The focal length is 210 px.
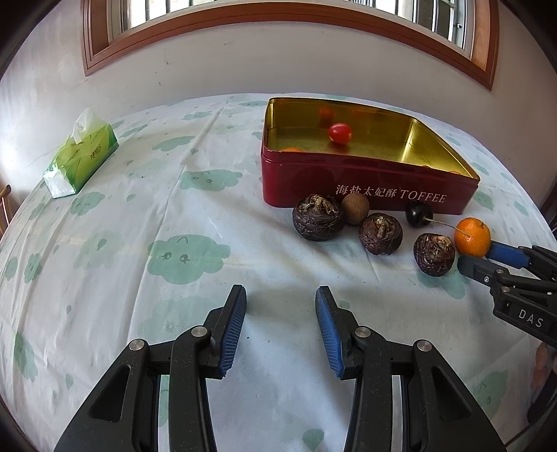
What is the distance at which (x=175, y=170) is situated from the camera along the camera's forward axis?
219 millimetres

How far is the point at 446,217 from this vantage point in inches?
7.13

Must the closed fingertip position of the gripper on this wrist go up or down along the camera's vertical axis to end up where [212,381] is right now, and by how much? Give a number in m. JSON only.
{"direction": "down", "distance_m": 0.045}

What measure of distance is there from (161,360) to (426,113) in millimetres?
877

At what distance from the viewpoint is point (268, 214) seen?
17.5 centimetres

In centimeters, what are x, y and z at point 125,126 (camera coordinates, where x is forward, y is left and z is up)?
(36.3, 36.9, 26.1)

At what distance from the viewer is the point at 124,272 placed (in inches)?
5.29

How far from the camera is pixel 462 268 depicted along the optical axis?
5.30 inches

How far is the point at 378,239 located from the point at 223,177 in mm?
157

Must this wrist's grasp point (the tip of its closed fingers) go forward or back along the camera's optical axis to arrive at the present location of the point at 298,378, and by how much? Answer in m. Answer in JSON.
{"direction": "back", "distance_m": 0.034}

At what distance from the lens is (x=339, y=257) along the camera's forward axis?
0.487 feet

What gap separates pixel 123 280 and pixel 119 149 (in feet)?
0.97

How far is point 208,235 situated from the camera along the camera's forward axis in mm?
159

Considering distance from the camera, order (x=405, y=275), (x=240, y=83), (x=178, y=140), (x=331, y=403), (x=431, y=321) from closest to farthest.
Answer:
(x=331, y=403)
(x=431, y=321)
(x=405, y=275)
(x=178, y=140)
(x=240, y=83)

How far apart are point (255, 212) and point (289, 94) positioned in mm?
412

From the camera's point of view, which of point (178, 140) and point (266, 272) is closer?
point (266, 272)

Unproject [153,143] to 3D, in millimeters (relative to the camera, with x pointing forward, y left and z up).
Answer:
(281, 206, 151)

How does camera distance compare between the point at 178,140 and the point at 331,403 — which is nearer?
the point at 331,403

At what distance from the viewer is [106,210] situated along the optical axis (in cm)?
18.0

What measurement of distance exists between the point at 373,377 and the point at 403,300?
92 mm

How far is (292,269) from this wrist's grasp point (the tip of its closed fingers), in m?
0.02

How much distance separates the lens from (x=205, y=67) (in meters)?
0.46

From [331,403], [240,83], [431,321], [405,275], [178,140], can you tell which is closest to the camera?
[331,403]

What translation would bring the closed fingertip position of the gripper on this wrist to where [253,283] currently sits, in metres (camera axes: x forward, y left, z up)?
(0.004, 0.017, 0.004)

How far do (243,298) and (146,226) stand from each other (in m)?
0.12

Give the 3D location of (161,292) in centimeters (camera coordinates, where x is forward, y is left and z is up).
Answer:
(12.7, 8.2, -3.9)
